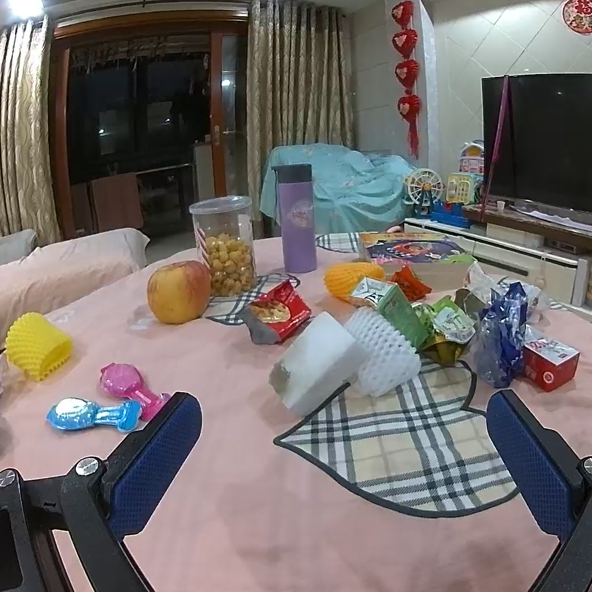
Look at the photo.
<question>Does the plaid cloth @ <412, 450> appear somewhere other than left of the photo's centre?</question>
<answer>yes</answer>
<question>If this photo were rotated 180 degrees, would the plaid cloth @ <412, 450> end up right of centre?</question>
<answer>no</answer>
